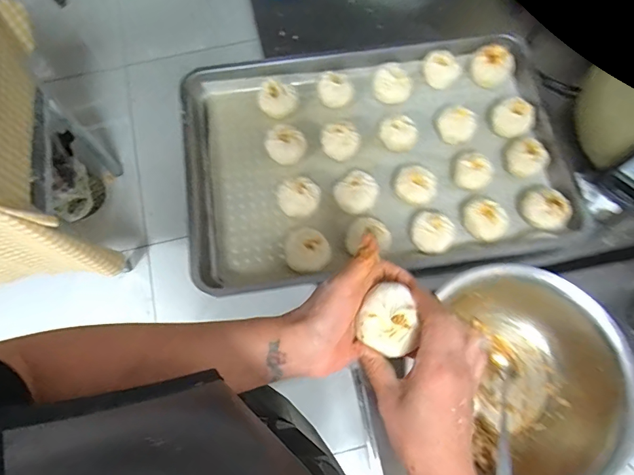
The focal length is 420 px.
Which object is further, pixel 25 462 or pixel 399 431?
pixel 399 431

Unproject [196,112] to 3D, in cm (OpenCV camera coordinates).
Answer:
(-19.9, -20.7, 69.7)

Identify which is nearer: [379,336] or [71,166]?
[379,336]

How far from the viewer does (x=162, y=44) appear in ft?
5.806

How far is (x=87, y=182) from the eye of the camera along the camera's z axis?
137.4 centimetres

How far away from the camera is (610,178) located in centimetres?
61.7

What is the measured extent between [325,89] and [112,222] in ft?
4.198

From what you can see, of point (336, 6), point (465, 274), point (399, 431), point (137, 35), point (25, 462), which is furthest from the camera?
point (137, 35)

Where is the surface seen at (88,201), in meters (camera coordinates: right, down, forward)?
(-0.745, -0.119, 1.370)

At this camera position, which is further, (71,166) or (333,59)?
(71,166)

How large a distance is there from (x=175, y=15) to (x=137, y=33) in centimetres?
17.6

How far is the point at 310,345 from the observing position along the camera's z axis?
1.163ft

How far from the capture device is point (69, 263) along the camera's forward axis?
1.091 meters

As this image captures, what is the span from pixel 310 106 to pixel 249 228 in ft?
0.770

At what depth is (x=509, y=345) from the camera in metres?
0.595

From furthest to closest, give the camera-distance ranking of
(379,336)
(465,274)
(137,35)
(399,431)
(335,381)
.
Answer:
(137,35) > (335,381) > (465,274) > (379,336) > (399,431)

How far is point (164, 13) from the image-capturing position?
5.800 ft

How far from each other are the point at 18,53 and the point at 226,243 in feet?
2.399

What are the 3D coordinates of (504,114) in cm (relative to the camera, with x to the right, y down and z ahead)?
(30.2, -19.9, 67.6)

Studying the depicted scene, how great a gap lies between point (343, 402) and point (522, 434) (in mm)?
762

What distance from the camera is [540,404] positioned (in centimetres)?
57.8

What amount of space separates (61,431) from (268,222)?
0.474m

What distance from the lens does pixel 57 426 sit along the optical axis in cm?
19.5
